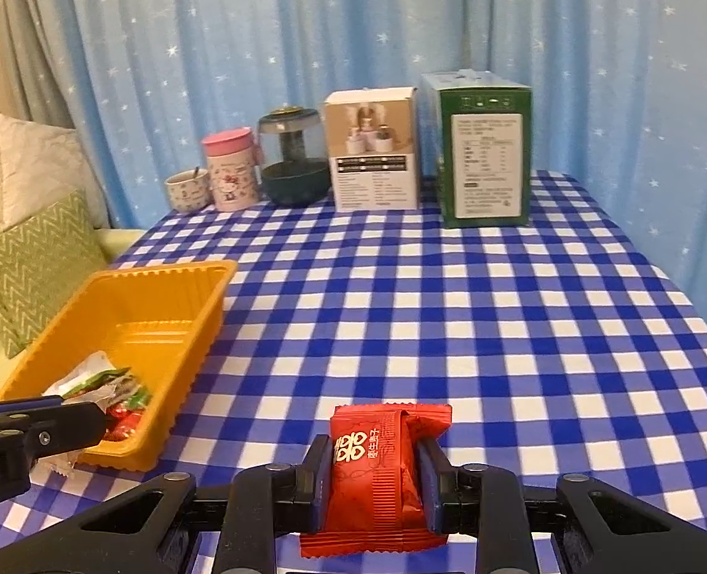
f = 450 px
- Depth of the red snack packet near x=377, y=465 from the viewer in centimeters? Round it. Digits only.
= 12
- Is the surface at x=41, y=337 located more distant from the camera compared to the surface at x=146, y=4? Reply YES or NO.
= NO
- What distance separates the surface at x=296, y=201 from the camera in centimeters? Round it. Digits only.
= 78
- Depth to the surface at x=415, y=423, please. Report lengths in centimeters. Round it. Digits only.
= 14
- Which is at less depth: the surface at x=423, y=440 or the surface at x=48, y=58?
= surface at x=423, y=440
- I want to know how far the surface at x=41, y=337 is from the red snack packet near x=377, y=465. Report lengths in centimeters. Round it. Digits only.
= 46
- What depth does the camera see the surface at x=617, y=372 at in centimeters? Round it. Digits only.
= 37
